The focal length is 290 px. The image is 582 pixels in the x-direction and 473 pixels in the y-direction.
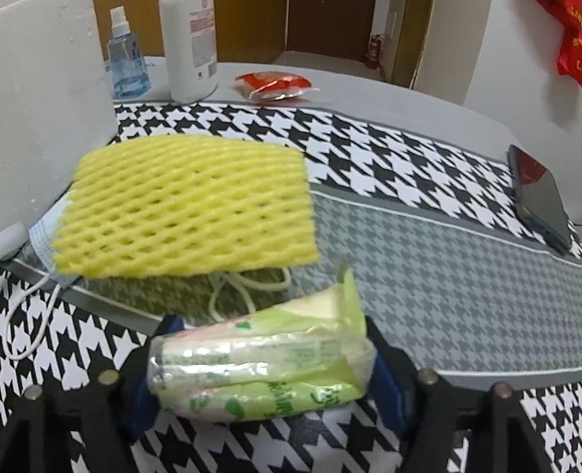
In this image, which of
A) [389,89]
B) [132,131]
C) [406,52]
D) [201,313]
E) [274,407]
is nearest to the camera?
[274,407]

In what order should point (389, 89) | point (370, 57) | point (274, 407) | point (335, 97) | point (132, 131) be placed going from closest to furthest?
point (274, 407), point (132, 131), point (335, 97), point (389, 89), point (370, 57)

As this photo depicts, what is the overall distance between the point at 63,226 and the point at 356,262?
5.77 inches

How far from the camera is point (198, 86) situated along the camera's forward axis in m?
0.262

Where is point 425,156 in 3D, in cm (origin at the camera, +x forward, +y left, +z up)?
(23.6, -12.5, 7.4)

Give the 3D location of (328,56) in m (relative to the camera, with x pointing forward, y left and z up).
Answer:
(3.095, -0.517, 2.283)

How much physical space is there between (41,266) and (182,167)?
0.125 meters

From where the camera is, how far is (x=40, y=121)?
12.8cm

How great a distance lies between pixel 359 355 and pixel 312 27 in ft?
12.553

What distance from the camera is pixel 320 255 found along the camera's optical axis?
0.505 feet

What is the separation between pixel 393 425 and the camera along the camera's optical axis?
67 mm

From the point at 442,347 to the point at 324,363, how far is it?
79 mm

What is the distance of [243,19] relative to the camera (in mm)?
1614

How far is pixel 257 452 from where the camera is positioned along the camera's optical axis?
8.8 cm

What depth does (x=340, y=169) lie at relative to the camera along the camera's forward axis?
0.675 ft

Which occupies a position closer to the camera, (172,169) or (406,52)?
(172,169)

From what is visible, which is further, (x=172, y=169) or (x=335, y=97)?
(x=335, y=97)

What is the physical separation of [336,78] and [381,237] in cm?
28.2

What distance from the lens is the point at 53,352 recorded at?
99 millimetres

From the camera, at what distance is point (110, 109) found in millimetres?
203

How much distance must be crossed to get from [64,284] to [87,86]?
6.32 inches

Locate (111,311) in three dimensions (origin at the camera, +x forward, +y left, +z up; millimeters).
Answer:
(120, 90, -38)
